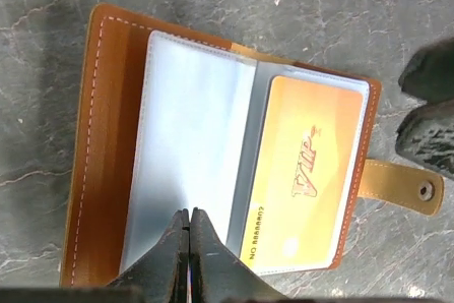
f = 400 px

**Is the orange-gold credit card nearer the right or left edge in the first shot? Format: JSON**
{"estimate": "right"}

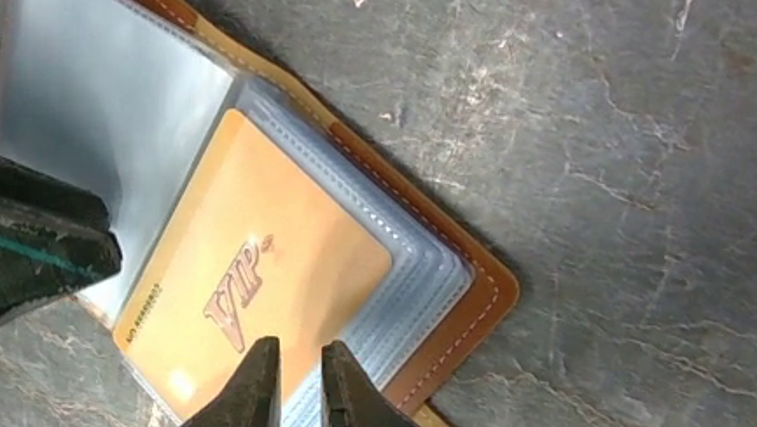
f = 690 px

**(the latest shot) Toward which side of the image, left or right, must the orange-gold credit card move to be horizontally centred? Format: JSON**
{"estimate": "right"}

